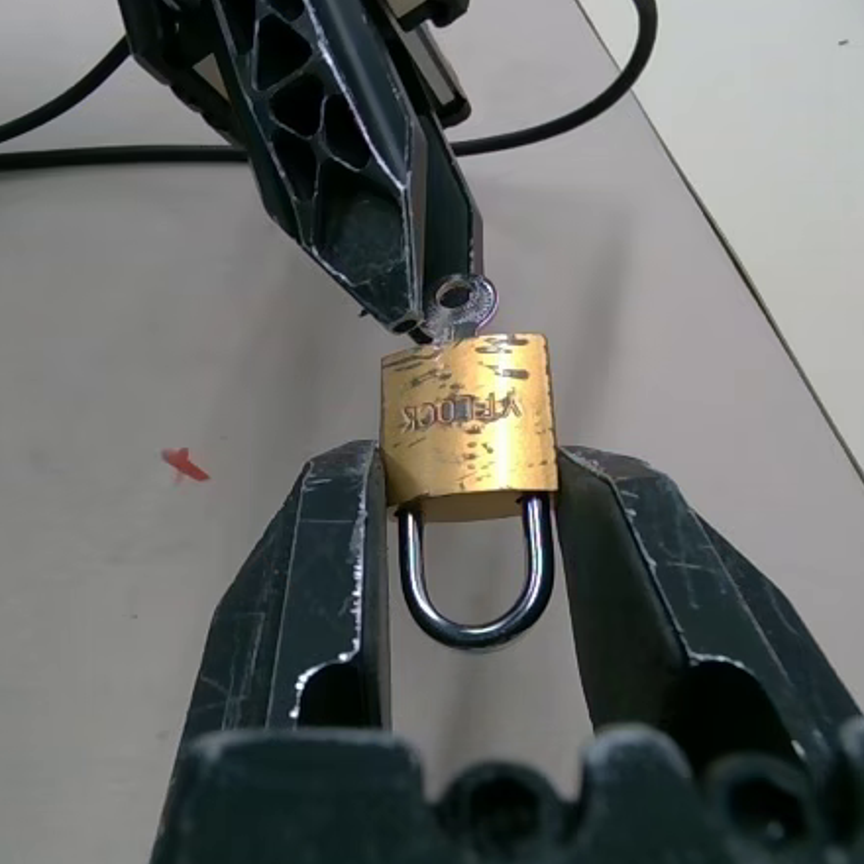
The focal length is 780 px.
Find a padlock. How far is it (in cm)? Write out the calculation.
Location: (466, 403)
Edges: (459, 341), (487, 646)
Span in the image = √((487 − 459)² + (646 − 341)²) = 306 px
Physical span ≈ 4.0 cm
Depth = focal length × physical span / span in the image = 780 × 4.0 / 306 = 10.2 cm
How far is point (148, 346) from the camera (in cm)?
23.7
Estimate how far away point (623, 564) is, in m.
0.075
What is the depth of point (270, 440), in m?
0.226
